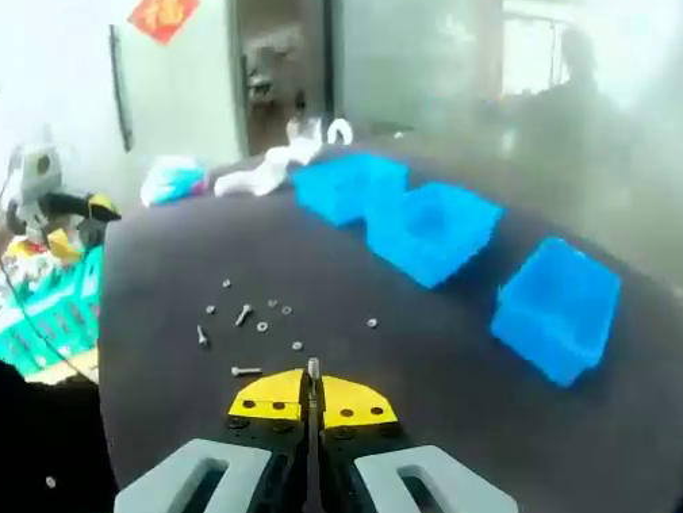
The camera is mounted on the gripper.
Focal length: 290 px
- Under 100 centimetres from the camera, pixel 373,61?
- yes
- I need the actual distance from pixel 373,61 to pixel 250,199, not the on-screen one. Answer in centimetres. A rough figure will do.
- roughly 51 centimetres
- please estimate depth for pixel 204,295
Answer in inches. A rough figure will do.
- roughly 12 inches
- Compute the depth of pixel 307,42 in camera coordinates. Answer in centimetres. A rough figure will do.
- roughly 72 centimetres
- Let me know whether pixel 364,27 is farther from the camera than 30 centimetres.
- yes
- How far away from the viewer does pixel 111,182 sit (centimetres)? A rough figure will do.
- roughly 127 centimetres
